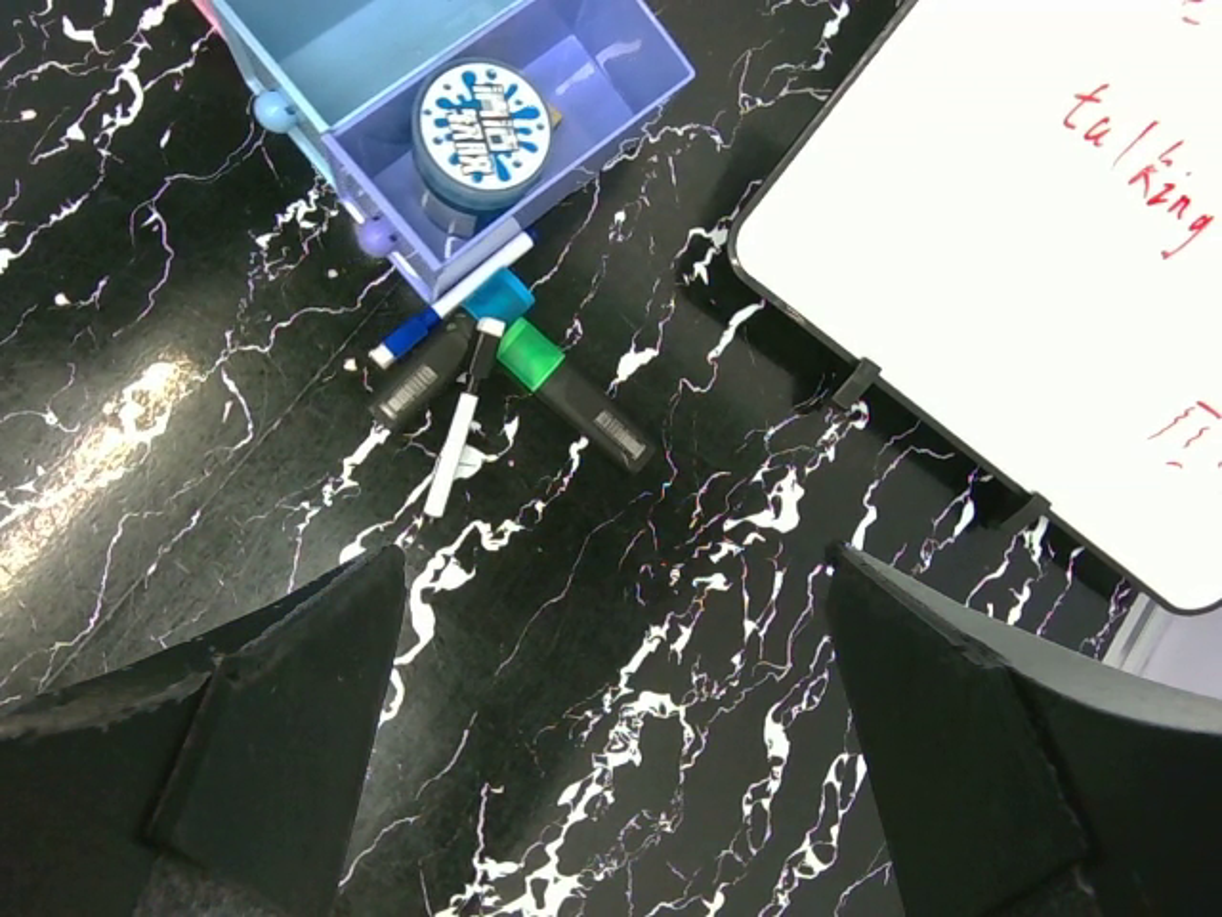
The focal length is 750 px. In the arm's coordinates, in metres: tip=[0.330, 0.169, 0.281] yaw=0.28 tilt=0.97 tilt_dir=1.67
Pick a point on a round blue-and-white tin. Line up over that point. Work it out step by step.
Round blue-and-white tin: pixel (482, 125)
Going straight down, the gripper lands at: (491, 538)
Gap right in the image ≈ -0.013 m
Gap up in the image ≈ 0.191 m
Image right, in the arm's axes = (cos(yaw), sin(yaw)) = (cos(0.28), sin(0.28)) = (0.961, 0.276)
Image up, in the arm's axes = (-sin(yaw), cos(yaw)) = (-0.276, 0.961)
Move = gap right × image right + gap up × image up = -0.013 × (0.961, 0.276) + 0.191 × (-0.276, 0.961) = (-0.065, 0.180) m
Goal = tip + move = (0.330, 0.169) + (-0.065, 0.180) = (0.265, 0.349) m
Length of the move = √((-0.065)² + 0.180²) = 0.191 m
Lined up already (within 0.02 m)? 0.191 ≥ 0.02, so no
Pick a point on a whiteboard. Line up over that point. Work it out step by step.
Whiteboard: pixel (974, 224)
Going straight down, the gripper lands at: (491, 538)
Gap right in the image ≈ 0.243 m
Gap up in the image ≈ 0.164 m
Image right, in the arm's axes = (cos(yaw), sin(yaw)) = (cos(0.28), sin(0.28)) = (0.961, 0.276)
Image up, in the arm's axes = (-sin(yaw), cos(yaw)) = (-0.276, 0.961)
Move = gap right × image right + gap up × image up = 0.243 × (0.961, 0.276) + 0.164 × (-0.276, 0.961) = (0.188, 0.225) m
Goal = tip + move = (0.330, 0.169) + (0.188, 0.225) = (0.518, 0.394) m
Length of the move = √(0.188² + 0.225²) = 0.293 m
Lined up already (within 0.02 m)? 0.293 ≥ 0.02, so no
